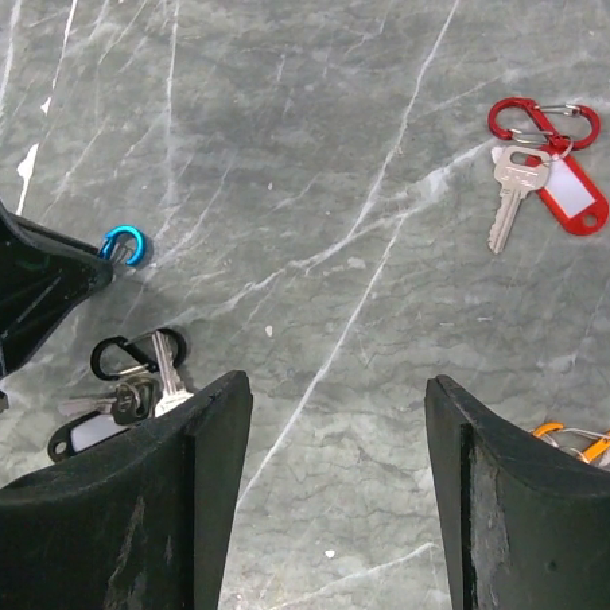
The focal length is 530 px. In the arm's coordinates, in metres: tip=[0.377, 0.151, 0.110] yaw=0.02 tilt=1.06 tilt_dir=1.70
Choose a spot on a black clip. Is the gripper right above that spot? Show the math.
Black clip: at (132, 357)
Going straight down, the gripper lands at: (392, 392)
Offset right in the picture ≈ -0.134 m
Offset up in the picture ≈ 0.018 m
Picture right, in the arm's axes = (cos(yaw), sin(yaw)) = (cos(0.02), sin(0.02)) = (1.000, 0.020)
Picture up, in the arm's axes = (-sin(yaw), cos(yaw)) = (-0.020, 1.000)
Move = offset right × picture right + offset up × picture up = -0.134 × (1.000, 0.020) + 0.018 × (-0.020, 1.000) = (-0.134, 0.015) m
Goal = tip + move = (0.377, 0.151) + (-0.134, 0.015) = (0.243, 0.166) m
Length of the move = √((-0.134)² + 0.015²) = 0.135 m
Lined up (within 0.02 m)? 0.135 ≥ 0.02, so no
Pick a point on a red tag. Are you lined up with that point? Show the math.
Red tag: at (575, 198)
Going straight down, the gripper lands at: (392, 392)
Offset right in the picture ≈ 0.087 m
Offset up in the picture ≈ 0.088 m
Picture right, in the arm's axes = (cos(yaw), sin(yaw)) = (cos(0.02), sin(0.02)) = (1.000, 0.020)
Picture up, in the arm's axes = (-sin(yaw), cos(yaw)) = (-0.020, 1.000)
Move = offset right × picture right + offset up × picture up = 0.087 × (1.000, 0.020) + 0.088 × (-0.020, 1.000) = (0.085, 0.090) m
Goal = tip + move = (0.377, 0.151) + (0.085, 0.090) = (0.462, 0.241) m
Length of the move = √(0.085² + 0.090²) = 0.124 m
Lined up (within 0.02 m)? 0.124 ≥ 0.02, so no
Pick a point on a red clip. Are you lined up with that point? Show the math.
Red clip: at (543, 124)
Going straight down, the gripper lands at: (392, 392)
Offset right in the picture ≈ 0.075 m
Offset up in the picture ≈ 0.127 m
Picture right, in the arm's axes = (cos(yaw), sin(yaw)) = (cos(0.02), sin(0.02)) = (1.000, 0.020)
Picture up, in the arm's axes = (-sin(yaw), cos(yaw)) = (-0.020, 1.000)
Move = offset right × picture right + offset up × picture up = 0.075 × (1.000, 0.020) + 0.127 × (-0.020, 1.000) = (0.072, 0.129) m
Goal = tip + move = (0.377, 0.151) + (0.072, 0.129) = (0.449, 0.280) m
Length of the move = √(0.072² + 0.129²) = 0.148 m
Lined up (within 0.02 m)? 0.148 ≥ 0.02, so no
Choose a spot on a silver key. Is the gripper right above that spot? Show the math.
Silver key: at (513, 189)
Going straight down, the gripper lands at: (392, 392)
Offset right in the picture ≈ 0.060 m
Offset up in the picture ≈ 0.095 m
Picture right, in the arm's axes = (cos(yaw), sin(yaw)) = (cos(0.02), sin(0.02)) = (1.000, 0.020)
Picture up, in the arm's axes = (-sin(yaw), cos(yaw)) = (-0.020, 1.000)
Move = offset right × picture right + offset up × picture up = 0.060 × (1.000, 0.020) + 0.095 × (-0.020, 1.000) = (0.058, 0.096) m
Goal = tip + move = (0.377, 0.151) + (0.058, 0.096) = (0.435, 0.247) m
Length of the move = √(0.058² + 0.096²) = 0.112 m
Lined up (within 0.02 m)? 0.112 ≥ 0.02, so no
